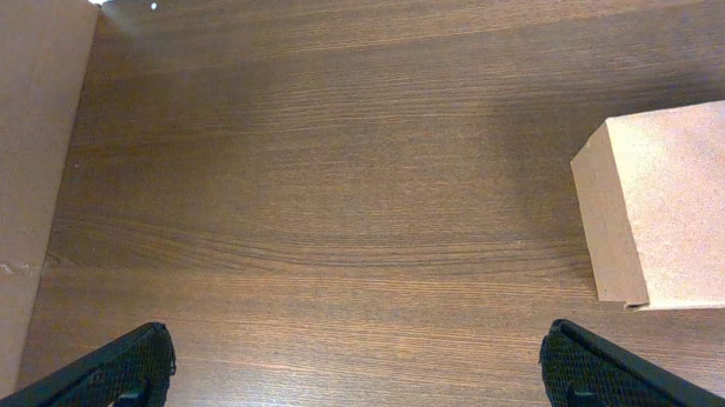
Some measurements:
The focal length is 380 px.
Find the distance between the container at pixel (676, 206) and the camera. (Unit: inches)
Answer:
10.0 in.
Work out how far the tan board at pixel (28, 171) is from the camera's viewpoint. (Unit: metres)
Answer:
0.507 m.
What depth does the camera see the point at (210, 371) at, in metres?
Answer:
0.416 m.
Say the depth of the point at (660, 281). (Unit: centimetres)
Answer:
24.6 cm.
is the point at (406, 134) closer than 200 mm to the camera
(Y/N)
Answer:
N.
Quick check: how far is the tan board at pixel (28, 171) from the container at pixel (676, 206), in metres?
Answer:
0.705 m.
